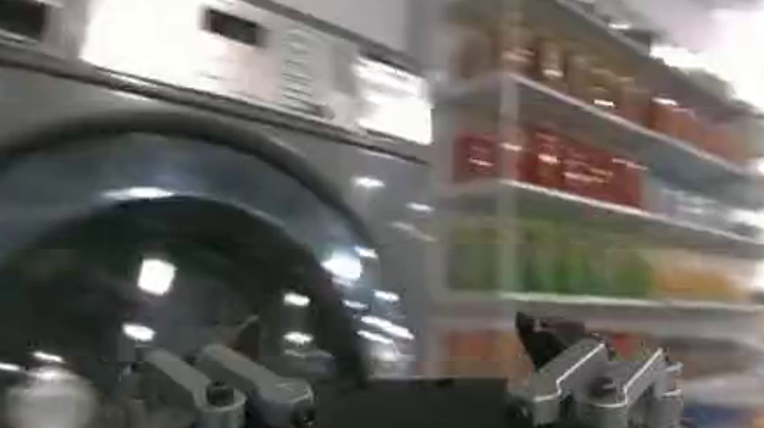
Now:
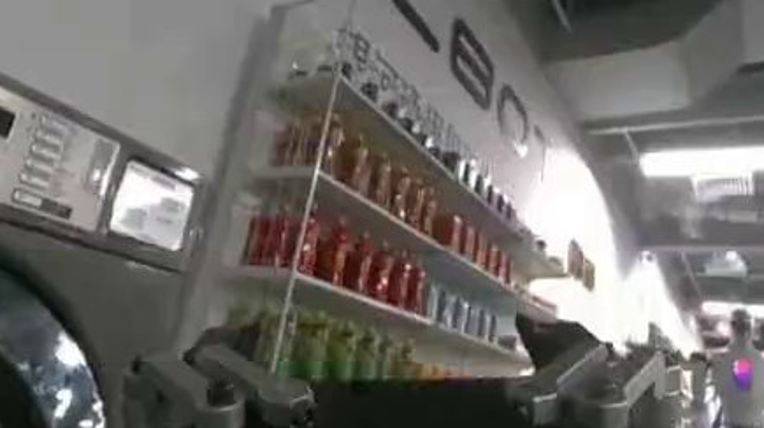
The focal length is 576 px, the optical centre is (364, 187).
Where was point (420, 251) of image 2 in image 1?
[633, 143]
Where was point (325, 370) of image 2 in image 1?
[555, 275]
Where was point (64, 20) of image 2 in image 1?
out of view
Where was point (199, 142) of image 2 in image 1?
hidden
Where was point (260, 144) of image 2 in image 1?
[442, 64]
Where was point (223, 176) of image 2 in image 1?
hidden
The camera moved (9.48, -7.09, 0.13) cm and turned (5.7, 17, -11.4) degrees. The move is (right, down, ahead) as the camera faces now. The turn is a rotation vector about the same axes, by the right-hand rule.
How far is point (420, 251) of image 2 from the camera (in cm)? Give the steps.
Same point in image 1: (633, 143)
Lens distortion: small
Without the rotation = (633, 143) rotated by (-5.7, -17, 11.4) degrees = (444, 235)
Disparity in x = 444 - 420 = 24 px
Pixels from centre = 444 - 364 = 80 px
Depth = (focal length × move right - pixels from centre × move ahead) / disparity = (576 × 9.48 - 80 × 0.13) / 24 = (5460.48 - 10.4) / 24 = 5450.08 / 24 = 227.1 cm
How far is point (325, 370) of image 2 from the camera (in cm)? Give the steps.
Same point in image 1: (555, 275)
Lens distortion: small
Without the rotation = (555, 275) rotated by (-5.7, -17, 11.4) degrees = (355, 348)
Disparity in x = 355 - 325 = 30 px
Pixels from centre = 355 - 364 = -9 px
Depth = (focal length × move right - pixels from centre × move ahead) / disparity = (576 × 9.48 - (-9) × 0.13) / 30 = (5460.48 - (-1.17)) / 30 = 5461.65 / 30 = 182.1 cm
